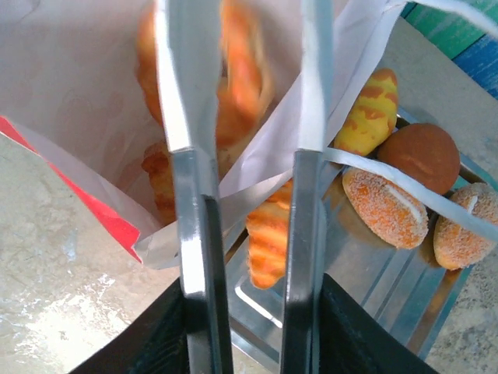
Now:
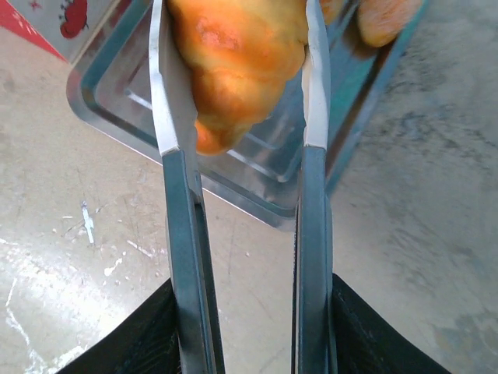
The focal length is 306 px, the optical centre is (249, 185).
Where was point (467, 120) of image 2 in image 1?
out of view
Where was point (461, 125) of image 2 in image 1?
out of view
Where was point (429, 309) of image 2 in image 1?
out of view
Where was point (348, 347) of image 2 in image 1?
on the gripper
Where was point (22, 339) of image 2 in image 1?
out of view
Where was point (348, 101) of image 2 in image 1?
[420, 313]
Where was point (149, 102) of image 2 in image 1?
[255, 303]
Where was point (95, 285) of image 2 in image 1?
out of view
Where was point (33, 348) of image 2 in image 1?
out of view
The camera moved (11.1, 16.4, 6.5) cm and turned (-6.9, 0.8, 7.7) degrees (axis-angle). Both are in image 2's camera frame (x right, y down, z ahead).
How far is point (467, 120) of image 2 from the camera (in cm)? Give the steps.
Same point in image 1: out of view, so can't triangulate
Depth ≈ 32.4 cm
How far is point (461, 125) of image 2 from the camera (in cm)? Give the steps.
Same point in image 1: out of view, so can't triangulate
Depth ≈ 32.3 cm
